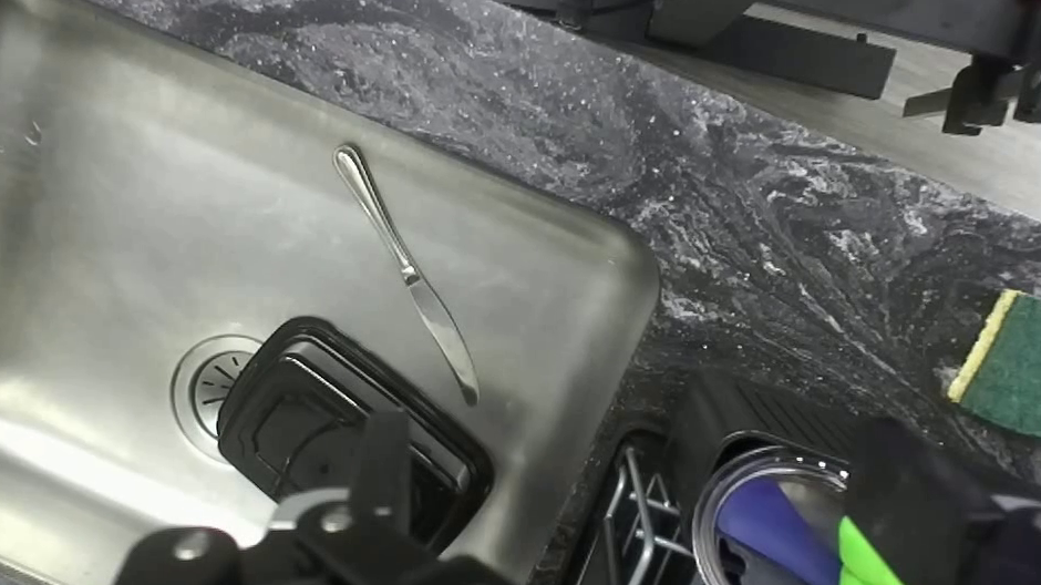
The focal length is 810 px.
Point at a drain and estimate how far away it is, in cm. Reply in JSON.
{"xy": [216, 359], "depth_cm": 68.1}
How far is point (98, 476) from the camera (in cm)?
70.9
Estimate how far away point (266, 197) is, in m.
0.642
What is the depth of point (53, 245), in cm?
67.1
